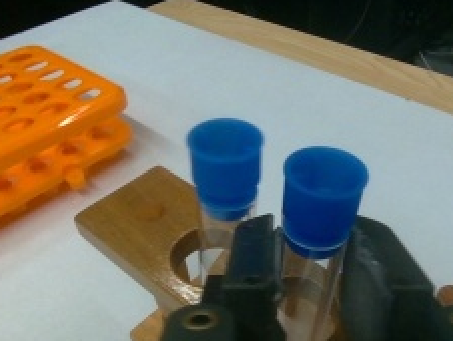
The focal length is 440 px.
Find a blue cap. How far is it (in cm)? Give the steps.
Position in the image: (323, 171)
Edge pixels: (320, 258), (328, 150)
Span in pixels = √((328 − 320)² + (258 − 150)²) = 108 px
Real span ≈ 1.9 cm
Depth = focal length × real span ÷ span in pixels = 440 × 1.9 ÷ 108 = 7.7 cm
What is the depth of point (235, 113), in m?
0.34
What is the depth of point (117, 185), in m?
0.28
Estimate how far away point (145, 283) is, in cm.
12.5
